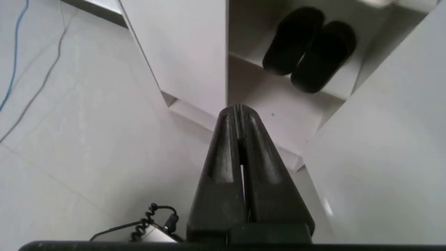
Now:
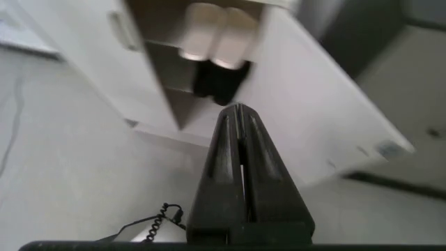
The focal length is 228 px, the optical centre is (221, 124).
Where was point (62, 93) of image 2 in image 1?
[102, 53]
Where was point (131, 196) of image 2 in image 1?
[144, 186]
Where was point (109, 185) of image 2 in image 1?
[122, 167]
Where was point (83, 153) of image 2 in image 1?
[105, 122]
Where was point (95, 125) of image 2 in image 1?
[127, 95]
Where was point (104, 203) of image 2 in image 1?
[111, 186]
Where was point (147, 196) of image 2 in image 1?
[163, 192]
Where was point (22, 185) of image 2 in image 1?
[32, 141]
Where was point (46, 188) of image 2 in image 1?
[55, 151]
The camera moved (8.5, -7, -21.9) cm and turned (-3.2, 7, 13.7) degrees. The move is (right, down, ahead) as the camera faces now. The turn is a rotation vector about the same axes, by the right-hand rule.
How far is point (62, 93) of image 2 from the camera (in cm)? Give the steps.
Same point in image 1: (102, 53)
Lens distortion: small
With the camera's turn undone = (102, 53) rotated by (3.2, -7, -13.7) degrees = (45, 69)
Shift in y = 69 - 93 = -24 px
Pixels from centre = 69 - 124 = -55 px
Depth = (focal length × move down - pixels from centre × move ahead) / shift = (228 × (-7) - (-55) × (-21.9)) / (-24) = (-1596 - 1204.5) / (-24) = -2800.5 / (-24) = 116.7 cm
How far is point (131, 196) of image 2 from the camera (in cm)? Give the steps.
Same point in image 1: (144, 186)
Lens distortion: small
With the camera's turn undone = (144, 186) rotated by (3.2, -7, -13.7) degrees = (130, 195)
Shift in x = 130 - 131 = -1 px, too small to triangulate
Depth by eye ≈ 99.8 cm
